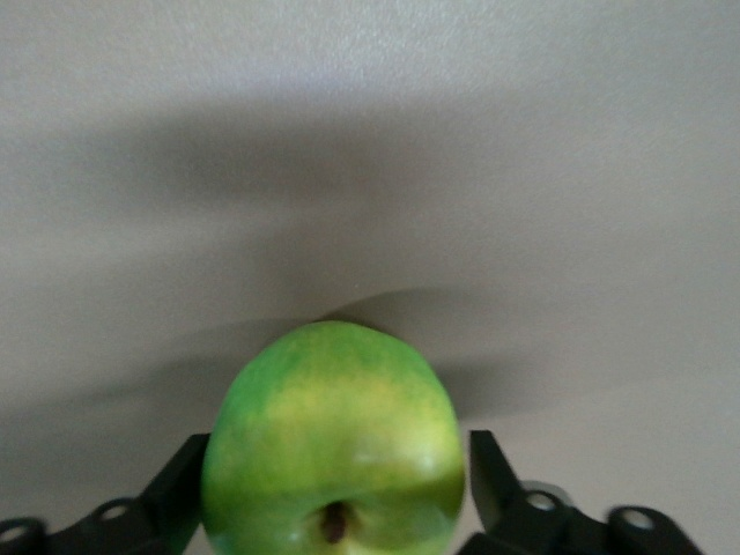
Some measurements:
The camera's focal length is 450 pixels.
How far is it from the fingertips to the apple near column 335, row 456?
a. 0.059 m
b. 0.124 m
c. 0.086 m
a
